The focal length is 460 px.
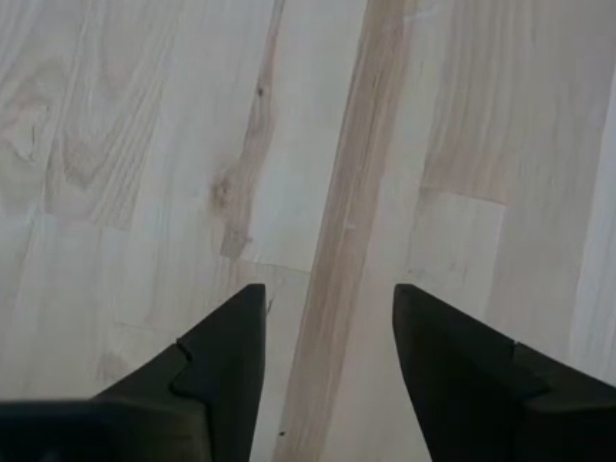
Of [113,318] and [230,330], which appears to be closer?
[230,330]

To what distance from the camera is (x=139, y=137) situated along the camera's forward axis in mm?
229

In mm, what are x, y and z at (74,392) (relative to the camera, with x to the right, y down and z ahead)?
(-114, 79, 221)

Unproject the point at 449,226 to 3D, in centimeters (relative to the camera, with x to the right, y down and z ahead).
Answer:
(7.4, -0.3, 24.3)

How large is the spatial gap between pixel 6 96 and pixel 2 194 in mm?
49

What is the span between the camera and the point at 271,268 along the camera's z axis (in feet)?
0.763

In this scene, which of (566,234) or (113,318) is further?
(566,234)

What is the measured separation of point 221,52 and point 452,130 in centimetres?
12.7

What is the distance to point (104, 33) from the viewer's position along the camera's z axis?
229 mm

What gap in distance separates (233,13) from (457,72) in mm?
121

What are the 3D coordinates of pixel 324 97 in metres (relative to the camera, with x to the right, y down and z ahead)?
(0.008, -0.069, 0.239)

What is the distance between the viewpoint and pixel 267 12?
0.237 m

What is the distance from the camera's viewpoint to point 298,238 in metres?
0.235

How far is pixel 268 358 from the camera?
231 millimetres

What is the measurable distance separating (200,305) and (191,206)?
0.050 metres

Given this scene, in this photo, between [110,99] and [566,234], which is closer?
[110,99]

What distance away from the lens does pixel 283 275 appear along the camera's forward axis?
9.17 inches

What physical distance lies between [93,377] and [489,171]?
227 mm

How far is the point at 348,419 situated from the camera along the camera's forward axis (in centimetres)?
23.3

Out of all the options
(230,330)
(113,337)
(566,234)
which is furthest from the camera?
(566,234)

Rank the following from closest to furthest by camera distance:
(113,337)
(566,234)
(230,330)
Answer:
(230,330), (113,337), (566,234)

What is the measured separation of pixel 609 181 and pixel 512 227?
0.061 meters

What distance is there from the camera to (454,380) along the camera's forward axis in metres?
0.077
